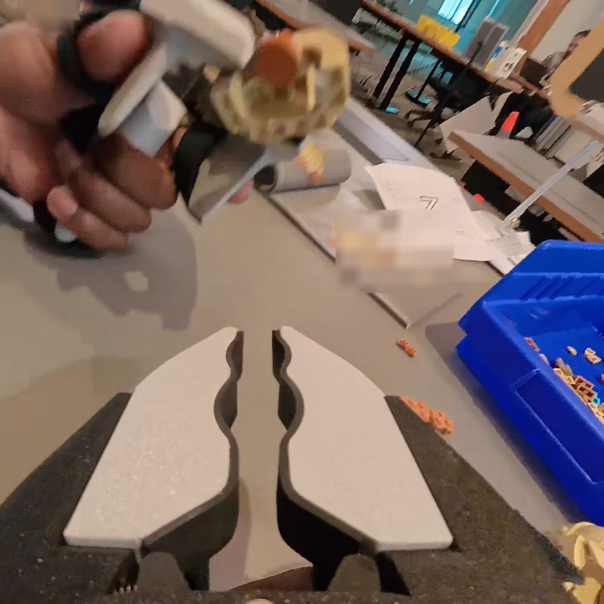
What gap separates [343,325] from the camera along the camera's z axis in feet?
0.988

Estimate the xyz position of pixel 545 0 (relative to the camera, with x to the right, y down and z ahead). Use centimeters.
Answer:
(303.2, -373.5, 603.6)

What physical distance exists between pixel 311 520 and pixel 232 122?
14.6 centimetres

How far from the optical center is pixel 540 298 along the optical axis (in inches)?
13.81

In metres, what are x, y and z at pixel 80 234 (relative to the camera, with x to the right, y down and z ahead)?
(-0.121, -0.034, 0.203)

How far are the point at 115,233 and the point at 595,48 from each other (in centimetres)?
62.7

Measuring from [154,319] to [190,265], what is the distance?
6.2 cm

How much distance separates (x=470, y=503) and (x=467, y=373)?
0.913 feet

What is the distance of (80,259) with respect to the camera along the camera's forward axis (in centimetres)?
23.4

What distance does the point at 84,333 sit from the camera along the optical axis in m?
0.195

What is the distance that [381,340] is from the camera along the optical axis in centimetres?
30.9

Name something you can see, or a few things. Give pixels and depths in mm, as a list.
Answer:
- booklet (321,159): 432 mm
- blue bin (544,441): 277 mm
- assembly (286,90): 156 mm

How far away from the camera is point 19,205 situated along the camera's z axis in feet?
0.802

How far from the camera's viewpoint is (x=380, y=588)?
56 mm

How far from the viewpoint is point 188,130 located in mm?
211
